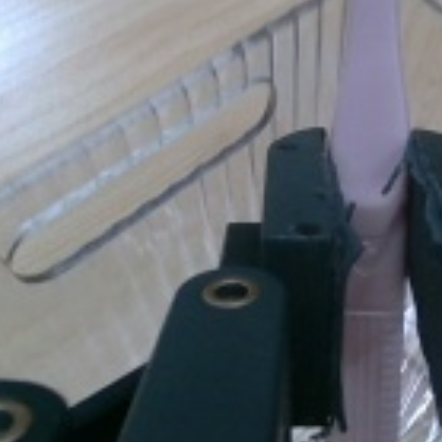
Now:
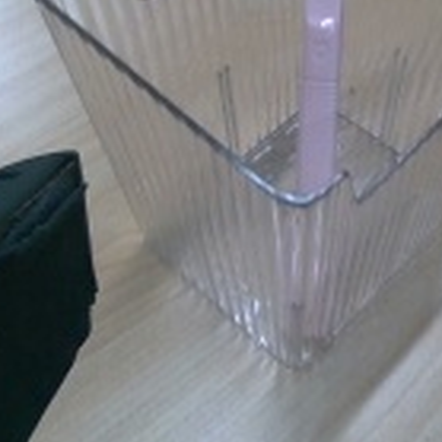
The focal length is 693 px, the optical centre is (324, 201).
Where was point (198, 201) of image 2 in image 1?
out of view
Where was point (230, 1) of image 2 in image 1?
[208, 231]
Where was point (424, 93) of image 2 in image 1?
out of view
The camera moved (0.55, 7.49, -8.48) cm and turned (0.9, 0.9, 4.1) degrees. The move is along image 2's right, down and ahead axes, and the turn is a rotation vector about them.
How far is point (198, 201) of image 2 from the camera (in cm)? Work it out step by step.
Same point in image 1: out of view, so can't triangulate
Depth by eye ~ 18.1 cm
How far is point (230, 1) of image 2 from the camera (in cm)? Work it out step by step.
Same point in image 1: (208, 231)
Lens distortion: small
Corrected for the turn = (208, 231) rotated by (-0.9, -0.9, -4.1) degrees = (200, 251)
Parallax in y = 251 - 1 = 250 px
Pixels from centre = 251 - 201 = 50 px
Depth = (focal length * move down - pixels from centre * move ahead) / parallax = (693 * 7.49 - 50 * (-8.48)) / 250 = (5190.57 - (-424)) / 250 = 5614.57 / 250 = 22.5 cm
